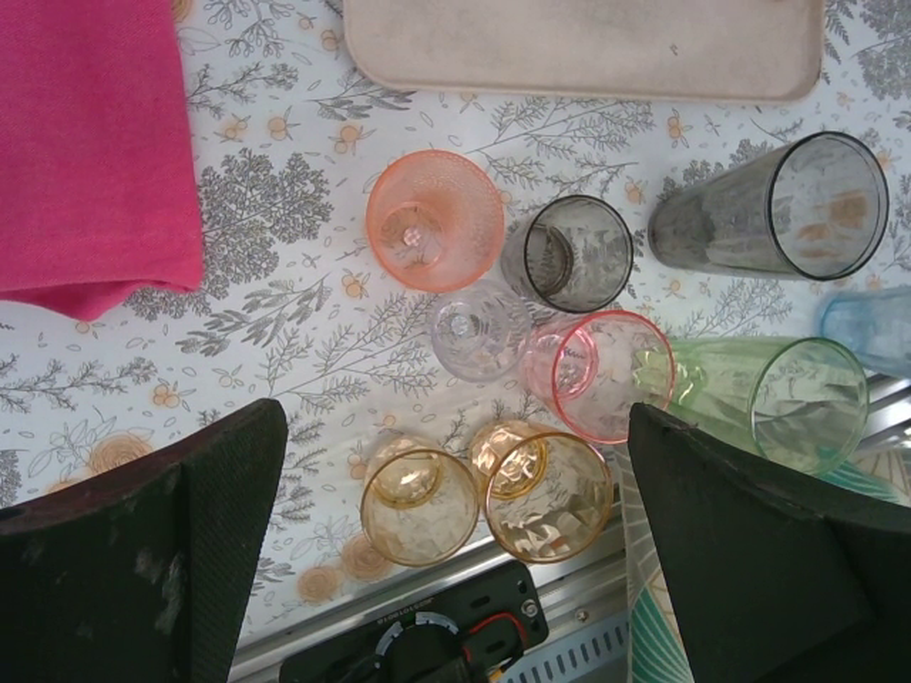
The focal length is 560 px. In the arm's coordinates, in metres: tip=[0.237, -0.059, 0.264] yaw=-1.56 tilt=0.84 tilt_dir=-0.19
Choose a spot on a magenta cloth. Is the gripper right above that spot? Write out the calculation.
Magenta cloth: at (100, 209)
Where the gripper would land: (381, 349)
Gap right in the picture ≈ -0.166 m
Gap up in the picture ≈ 0.088 m
Picture right, in the arm's axes = (cos(yaw), sin(yaw)) = (cos(-1.56), sin(-1.56)) = (0.011, -1.000)
Picture up, in the arm's axes = (-sin(yaw), cos(yaw)) = (1.000, 0.011)
Move = gap right × picture right + gap up × picture up = -0.166 × (0.011, -1.000) + 0.088 × (1.000, 0.011) = (0.086, 0.167) m
Goal = tip + move = (0.237, -0.059) + (0.086, 0.167) = (0.323, 0.108) m
Distance to move = √(0.086² + 0.167²) = 0.188 m
Lined up (within 0.02 m)? 0.188 ≥ 0.02, so no
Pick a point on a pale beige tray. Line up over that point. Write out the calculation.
Pale beige tray: at (735, 50)
Where the gripper would land: (381, 349)
Gap right in the picture ≈ 0.282 m
Gap up in the picture ≈ 0.234 m
Picture right, in the arm's axes = (cos(yaw), sin(yaw)) = (cos(-1.56), sin(-1.56)) = (0.011, -1.000)
Picture up, in the arm's axes = (-sin(yaw), cos(yaw)) = (1.000, 0.011)
Move = gap right × picture right + gap up × picture up = 0.282 × (0.011, -1.000) + 0.234 × (1.000, 0.011) = (0.237, -0.279) m
Goal = tip + move = (0.237, -0.059) + (0.237, -0.279) = (0.474, -0.338) m
Distance to move = √(0.237² + (-0.279)²) = 0.366 m
Lined up to begin with (within 0.02 m)? 0.366 ≥ 0.02, so no
